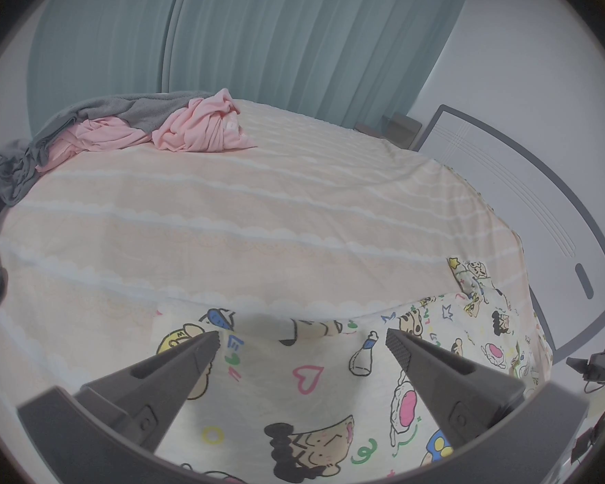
lens-to-point (x=272, y=380) distance: 8 centimetres
point (x=423, y=204) minus point (x=204, y=140) depth: 16 centimetres
point (x=387, y=213) camera depth: 30 centimetres
distance from camera to point (x=433, y=195): 47 centimetres
point (x=260, y=221) camera distance: 19 centimetres
point (x=375, y=344) depth value: 12 centimetres
